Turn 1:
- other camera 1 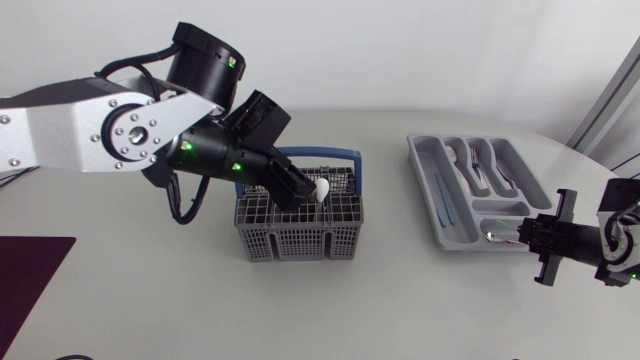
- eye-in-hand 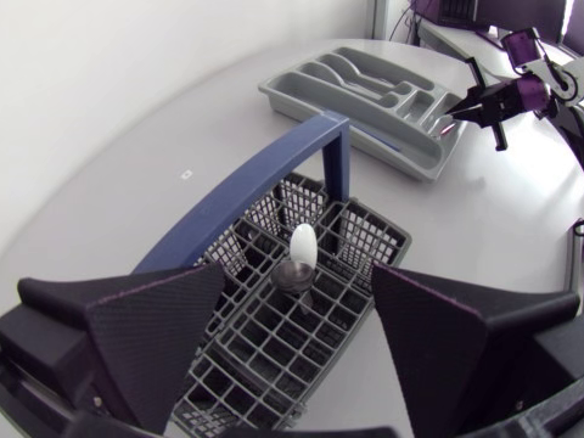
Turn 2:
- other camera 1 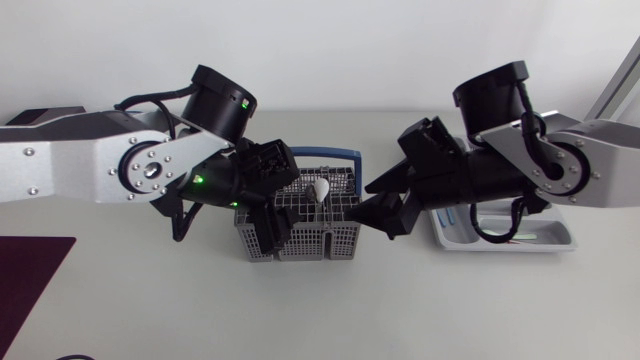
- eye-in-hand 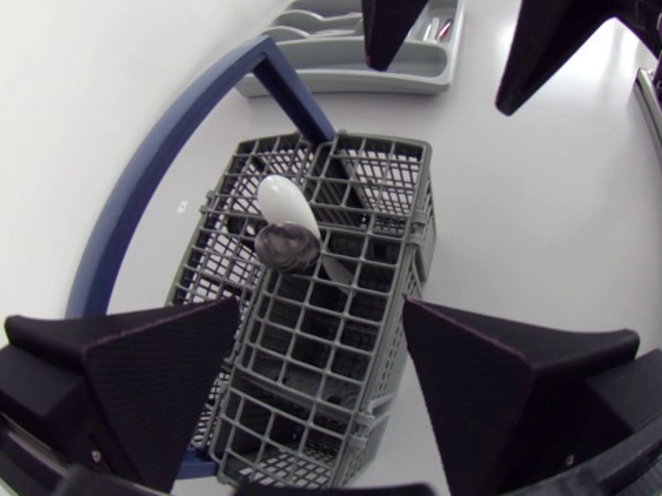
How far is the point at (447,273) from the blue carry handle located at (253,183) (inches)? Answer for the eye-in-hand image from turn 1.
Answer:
12 in.
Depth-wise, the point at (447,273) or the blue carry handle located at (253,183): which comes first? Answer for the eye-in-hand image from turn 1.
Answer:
The blue carry handle located at (253,183).
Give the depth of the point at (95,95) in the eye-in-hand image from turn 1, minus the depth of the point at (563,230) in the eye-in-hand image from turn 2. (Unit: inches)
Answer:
8 in.
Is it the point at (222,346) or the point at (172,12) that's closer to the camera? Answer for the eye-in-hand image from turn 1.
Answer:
The point at (222,346).
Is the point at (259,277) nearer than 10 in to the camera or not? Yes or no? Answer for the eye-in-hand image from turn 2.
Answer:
Yes.
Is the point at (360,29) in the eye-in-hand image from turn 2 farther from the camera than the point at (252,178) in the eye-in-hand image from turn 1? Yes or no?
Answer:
Yes.
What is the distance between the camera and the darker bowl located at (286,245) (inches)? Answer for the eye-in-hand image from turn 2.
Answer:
6 in.
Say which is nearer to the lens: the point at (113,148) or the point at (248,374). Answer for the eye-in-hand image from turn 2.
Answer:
The point at (248,374).
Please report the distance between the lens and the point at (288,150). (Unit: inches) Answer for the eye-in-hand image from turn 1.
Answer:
5 in.
